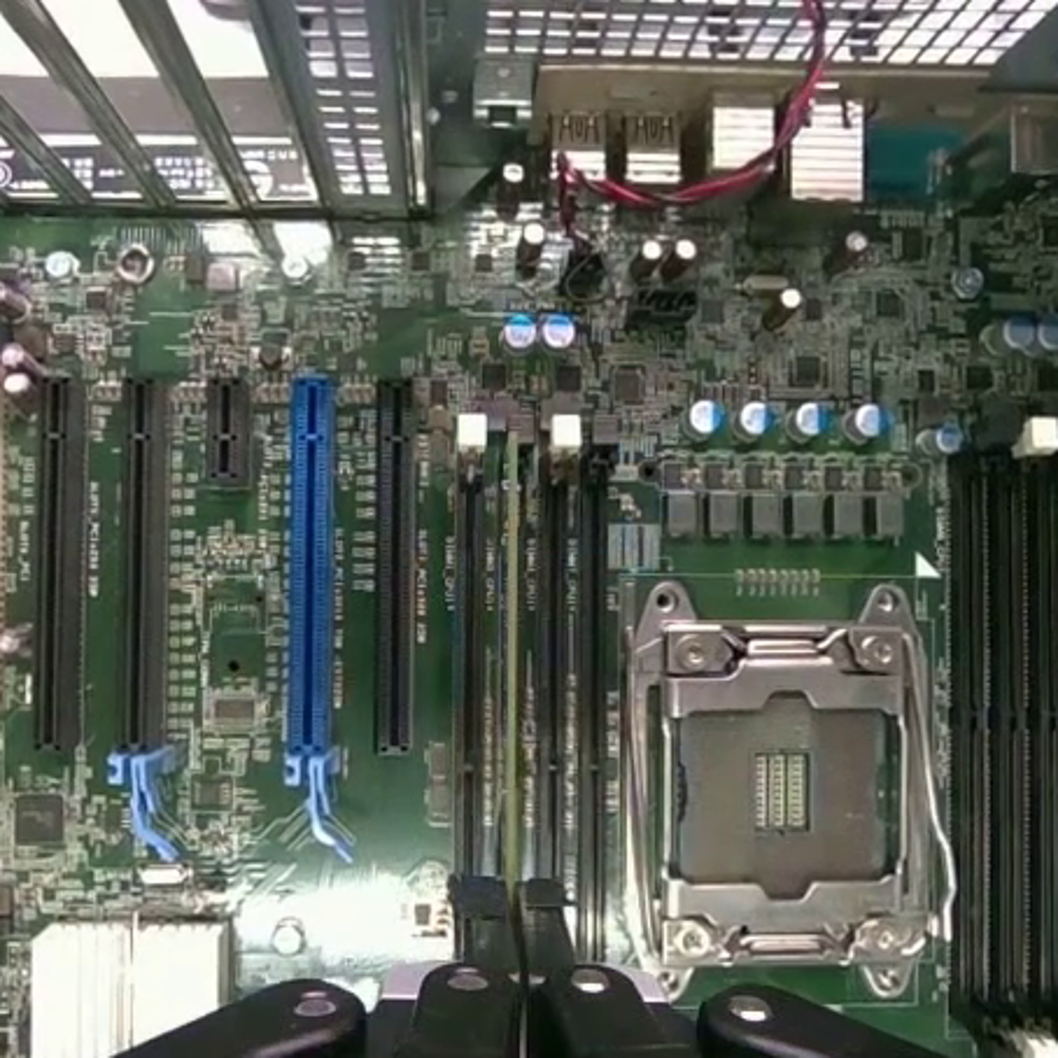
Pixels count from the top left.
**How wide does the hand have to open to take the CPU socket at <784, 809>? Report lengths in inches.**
3.1 inches

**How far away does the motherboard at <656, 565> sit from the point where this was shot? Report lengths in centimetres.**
23.2 centimetres

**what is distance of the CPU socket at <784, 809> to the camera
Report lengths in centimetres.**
22.8 centimetres

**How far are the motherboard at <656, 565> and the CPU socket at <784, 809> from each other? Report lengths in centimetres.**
6.9 centimetres

